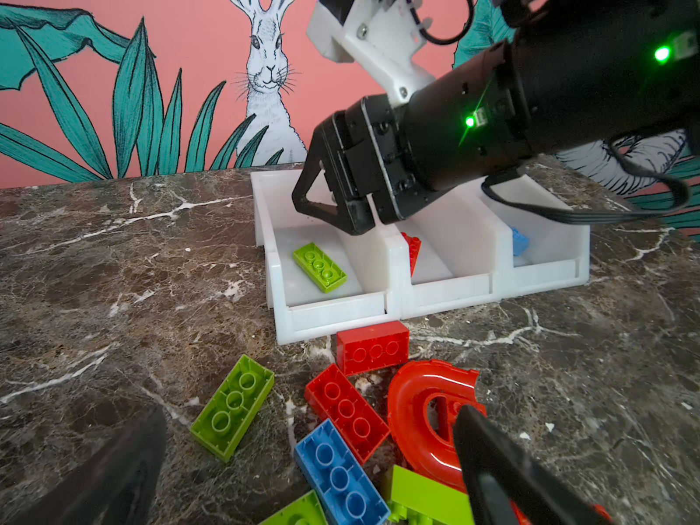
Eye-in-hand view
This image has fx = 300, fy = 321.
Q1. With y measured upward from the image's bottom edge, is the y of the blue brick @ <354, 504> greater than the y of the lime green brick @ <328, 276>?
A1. no

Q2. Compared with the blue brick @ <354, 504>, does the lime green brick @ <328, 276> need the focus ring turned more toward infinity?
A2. yes

